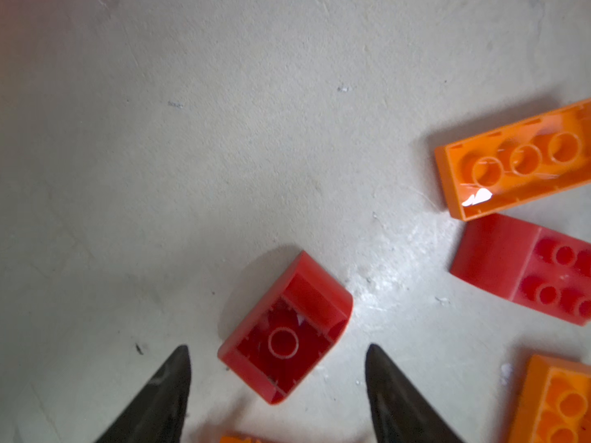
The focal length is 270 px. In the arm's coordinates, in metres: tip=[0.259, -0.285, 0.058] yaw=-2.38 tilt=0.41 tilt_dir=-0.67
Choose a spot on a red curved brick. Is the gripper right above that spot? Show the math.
Red curved brick: pixel (284, 328)
Where the gripper would land: (282, 322)
Offset right in the image ≈ 0.001 m
Offset up in the image ≈ -0.001 m
Image right, in the arm's axes = (cos(yaw), sin(yaw)) = (cos(-2.38), sin(-2.38)) = (-0.724, -0.690)
Image up, in the arm's axes = (-sin(yaw), cos(yaw)) = (0.690, -0.724)
Move = offset right × image right + offset up × image up = 0.001 × (-0.724, -0.690) + (-0.001) × (0.690, -0.724) = (-0.001, 0.000) m
New position = tip + move = (0.259, -0.285) + (-0.001, 0.000) = (0.258, -0.285) m
Length of the move = √((-0.001)² + 0.000²) = 0.001 m
Lined up (within 0.02 m)? 0.001 < 0.02, so yes
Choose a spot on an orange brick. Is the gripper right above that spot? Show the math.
Orange brick: pixel (524, 158)
Where the gripper would land: (282, 322)
Offset right in the image ≈ 0.105 m
Offset up in the image ≈ 0.066 m
Image right, in the arm's axes = (cos(yaw), sin(yaw)) = (cos(-2.38), sin(-2.38)) = (-0.724, -0.690)
Image up, in the arm's axes = (-sin(yaw), cos(yaw)) = (0.690, -0.724)
Move = offset right × image right + offset up × image up = 0.105 × (-0.724, -0.690) + 0.066 × (0.690, -0.724) = (-0.030, -0.120) m
New position = tip + move = (0.259, -0.285) + (-0.030, -0.120) = (0.229, -0.405) m
Length of the move = √((-0.030)² + (-0.120)²) = 0.124 m
Lined up (within 0.02 m)? 0.124 ≥ 0.02, so no
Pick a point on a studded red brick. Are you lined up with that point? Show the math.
Studded red brick: pixel (532, 268)
Where the gripper would land: (282, 322)
Offset right in the image ≈ 0.105 m
Offset up in the image ≈ 0.023 m
Image right, in the arm's axes = (cos(yaw), sin(yaw)) = (cos(-2.38), sin(-2.38)) = (-0.724, -0.690)
Image up, in the arm's axes = (-sin(yaw), cos(yaw)) = (0.690, -0.724)
Move = offset right × image right + offset up × image up = 0.105 × (-0.724, -0.690) + 0.023 × (0.690, -0.724) = (-0.060, -0.089) m
New position = tip + move = (0.259, -0.285) + (-0.060, -0.089) = (0.199, -0.374) m
Length of the move = √((-0.060)² + (-0.089)²) = 0.107 m
Lined up (within 0.02 m)? 0.107 ≥ 0.02, so no
